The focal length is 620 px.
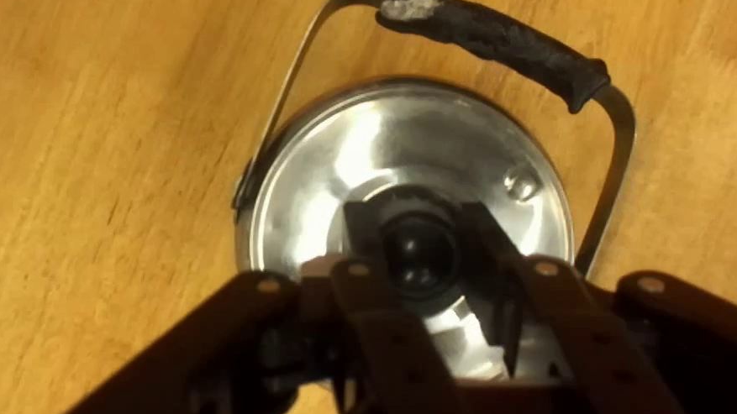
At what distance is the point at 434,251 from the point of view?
16.2cm

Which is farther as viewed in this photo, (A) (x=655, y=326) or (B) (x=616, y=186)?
(B) (x=616, y=186)

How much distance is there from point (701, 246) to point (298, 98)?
0.585 ft

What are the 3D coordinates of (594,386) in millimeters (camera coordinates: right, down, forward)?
(31, 25, 91)

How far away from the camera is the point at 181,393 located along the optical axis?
0.090 m

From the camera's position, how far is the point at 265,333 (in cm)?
11.2

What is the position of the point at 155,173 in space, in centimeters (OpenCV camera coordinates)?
(-9.2, -1.4, 25.8)

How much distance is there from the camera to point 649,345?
122mm

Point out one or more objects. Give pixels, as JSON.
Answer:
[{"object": "handle", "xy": [492, 39]}]

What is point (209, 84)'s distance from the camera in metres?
0.257

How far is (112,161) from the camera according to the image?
25.7cm

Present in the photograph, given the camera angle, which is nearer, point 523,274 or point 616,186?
point 523,274

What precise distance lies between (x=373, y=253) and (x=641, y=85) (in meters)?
0.179

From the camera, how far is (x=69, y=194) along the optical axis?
25.7cm

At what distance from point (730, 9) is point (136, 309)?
0.279 m

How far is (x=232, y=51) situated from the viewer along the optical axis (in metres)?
0.257

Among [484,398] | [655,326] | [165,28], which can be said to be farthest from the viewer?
[165,28]

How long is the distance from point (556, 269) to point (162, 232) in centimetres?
18.0
